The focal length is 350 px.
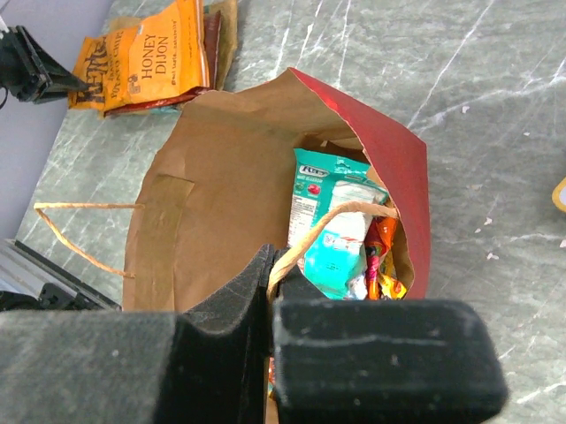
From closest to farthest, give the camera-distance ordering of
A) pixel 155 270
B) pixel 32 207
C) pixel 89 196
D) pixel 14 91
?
pixel 155 270 → pixel 14 91 → pixel 89 196 → pixel 32 207

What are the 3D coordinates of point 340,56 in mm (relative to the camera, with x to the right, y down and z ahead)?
(76, -232, 523)

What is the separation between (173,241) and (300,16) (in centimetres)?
42.3

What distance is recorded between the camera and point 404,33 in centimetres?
49.2

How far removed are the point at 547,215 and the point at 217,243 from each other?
0.376 m

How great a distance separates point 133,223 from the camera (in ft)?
1.141

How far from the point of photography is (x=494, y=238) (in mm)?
403

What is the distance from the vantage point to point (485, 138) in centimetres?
42.7

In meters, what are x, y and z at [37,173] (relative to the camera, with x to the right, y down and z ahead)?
(-0.556, -0.079, 0.759)

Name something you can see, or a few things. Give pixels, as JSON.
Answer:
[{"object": "tan handle", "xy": [332, 212]}]

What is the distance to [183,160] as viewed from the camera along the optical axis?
0.357 metres

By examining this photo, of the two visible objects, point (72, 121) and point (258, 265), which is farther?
point (72, 121)

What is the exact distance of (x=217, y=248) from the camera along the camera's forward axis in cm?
40.3

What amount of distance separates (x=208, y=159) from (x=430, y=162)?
0.911 ft

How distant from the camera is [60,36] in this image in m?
0.723

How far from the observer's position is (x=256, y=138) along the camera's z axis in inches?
15.52

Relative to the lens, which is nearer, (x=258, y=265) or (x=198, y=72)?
(x=258, y=265)

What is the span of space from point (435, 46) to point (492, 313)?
352mm
